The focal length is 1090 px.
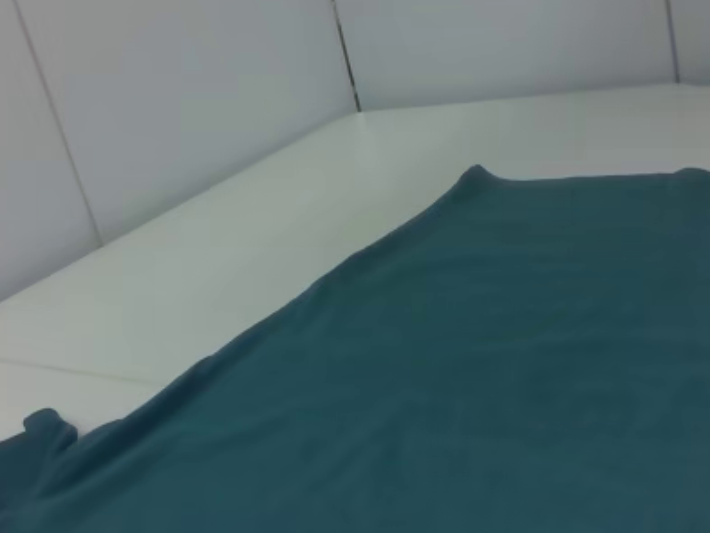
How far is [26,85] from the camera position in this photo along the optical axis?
0.99 m

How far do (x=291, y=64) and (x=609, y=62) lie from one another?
35.2 centimetres

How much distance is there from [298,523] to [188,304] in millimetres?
358

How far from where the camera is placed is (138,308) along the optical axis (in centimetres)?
84.7

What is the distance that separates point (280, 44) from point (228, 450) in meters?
0.71

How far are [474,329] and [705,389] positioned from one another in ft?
0.52

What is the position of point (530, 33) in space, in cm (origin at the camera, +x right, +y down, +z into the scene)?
(17.2, -23.0, 109.4)

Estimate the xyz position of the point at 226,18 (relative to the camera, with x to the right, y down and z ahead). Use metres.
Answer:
(-0.134, -0.259, 1.145)

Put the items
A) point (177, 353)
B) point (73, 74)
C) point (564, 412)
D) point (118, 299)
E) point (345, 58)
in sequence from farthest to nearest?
point (345, 58) > point (73, 74) > point (118, 299) > point (177, 353) > point (564, 412)

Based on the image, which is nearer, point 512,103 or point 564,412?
point 564,412

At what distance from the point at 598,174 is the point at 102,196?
1.567ft

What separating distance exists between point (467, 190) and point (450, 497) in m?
0.45

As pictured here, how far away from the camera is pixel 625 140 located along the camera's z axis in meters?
0.93

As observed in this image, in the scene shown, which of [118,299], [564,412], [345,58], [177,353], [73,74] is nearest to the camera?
[564,412]

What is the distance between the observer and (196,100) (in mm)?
1128

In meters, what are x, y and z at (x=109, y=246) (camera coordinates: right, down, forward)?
(-0.236, -0.019, 1.044)

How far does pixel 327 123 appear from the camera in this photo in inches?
50.08

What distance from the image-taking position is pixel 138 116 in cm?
108.0

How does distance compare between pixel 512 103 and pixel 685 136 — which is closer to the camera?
pixel 685 136

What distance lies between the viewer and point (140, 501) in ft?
1.80

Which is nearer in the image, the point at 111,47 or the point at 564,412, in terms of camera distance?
the point at 564,412

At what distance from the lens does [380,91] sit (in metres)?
1.26

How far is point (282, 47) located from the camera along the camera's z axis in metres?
1.21
